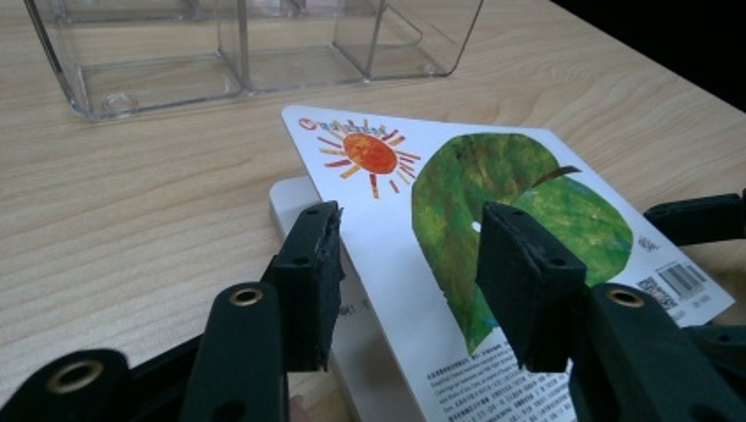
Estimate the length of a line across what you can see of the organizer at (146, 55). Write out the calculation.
Real size ≈ 24.0 cm
Edges: (50, 59), (458, 59)
Size in pixels = 458 - 50 = 408 px
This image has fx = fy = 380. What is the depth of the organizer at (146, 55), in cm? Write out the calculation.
Distance from the camera = focal length * real size / size in pixels = 380 * 24.0 / 408 = 22.4 cm
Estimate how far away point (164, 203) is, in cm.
16.3
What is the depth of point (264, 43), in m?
0.267
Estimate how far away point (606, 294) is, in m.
0.064
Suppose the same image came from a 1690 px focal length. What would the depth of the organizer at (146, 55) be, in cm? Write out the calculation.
Distance from the camera = focal length * real size / size in pixels = 1690 * 24.0 / 408 = 99.4 cm
